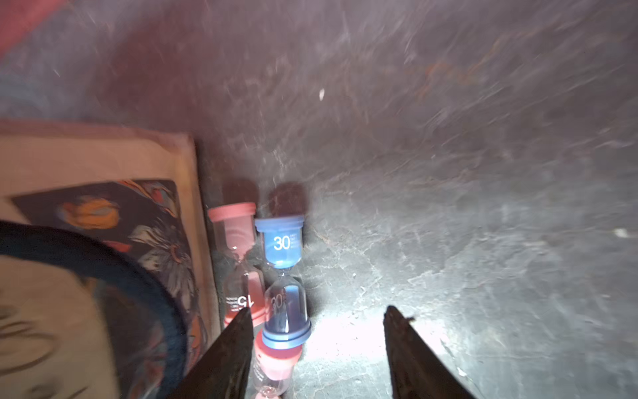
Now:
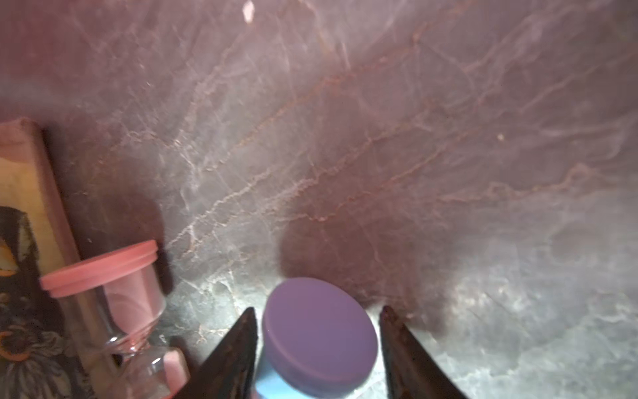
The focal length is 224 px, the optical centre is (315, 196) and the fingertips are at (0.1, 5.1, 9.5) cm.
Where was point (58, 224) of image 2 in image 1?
[195, 193]
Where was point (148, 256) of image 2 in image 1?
[251, 209]
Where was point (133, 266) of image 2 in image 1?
[244, 212]
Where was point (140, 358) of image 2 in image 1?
[241, 266]
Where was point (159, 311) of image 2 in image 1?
[254, 242]
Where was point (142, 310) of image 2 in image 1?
[248, 236]
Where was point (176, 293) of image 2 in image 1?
[259, 237]
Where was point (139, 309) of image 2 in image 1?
[247, 236]
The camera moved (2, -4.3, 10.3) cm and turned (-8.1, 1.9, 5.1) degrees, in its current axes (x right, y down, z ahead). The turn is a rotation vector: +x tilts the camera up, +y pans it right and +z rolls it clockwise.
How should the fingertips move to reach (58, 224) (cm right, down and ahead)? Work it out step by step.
Same point in image 1: (195, 193)
Lens distortion: small
With the camera's turn undone = (195, 193) rotated by (8.1, -1.9, -5.1) degrees = (183, 172)
Shift in x = 183 − 58 = 125 px
Pixels from centre = 183 − 315 = -132 px
Depth = (focal length × move right − pixels from centre × move ahead) / shift = (224 × 2 − (-132) × 10.3) / 125 = (448 − (-1359.6)) / 125 = 1807.6 / 125 = 14.5 cm
Right of the camera = (x − centre x) × depth / focal length = (58 − 315) × 14.5 / 224 = -16.6 cm
Down from the camera = (y − centre y) × depth / focal length = (224 − 196) × 14.5 / 224 = 1.8 cm
Offset = (right, down, depth) − fingertips = (-16.6, 1.8, 14.5) − (0.1, 5.1, 9.5) = (-16.7, -3.3, 5.0) cm
Between the fingers? no
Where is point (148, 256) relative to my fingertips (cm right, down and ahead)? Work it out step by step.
Same point in image 1: (251, 209)
Lens distortion: small
With the camera's turn undone = (251, 209) rotated by (8.1, -1.9, -5.1) degrees = (243, 183)
Shift in x = 243 − 148 = 95 px
Pixels from centre = 243 − 315 = -72 px
Depth = (focal length × move right − pixels from centre × move ahead) / shift = (224 × 2 − (-72) × 10.3) / 95 = (448 − (-741.6)) / 95 = 1189.6 / 95 = 12.5 cm
Right of the camera ≈ -9.3 cm
Down from the camera ≈ 3.1 cm
Offset = (right, down, depth) − fingertips = (-9.3, 3.1, 12.5) − (0.1, 5.1, 9.5) = (-9.4, -2.0, 3.0) cm
Between the fingers? no
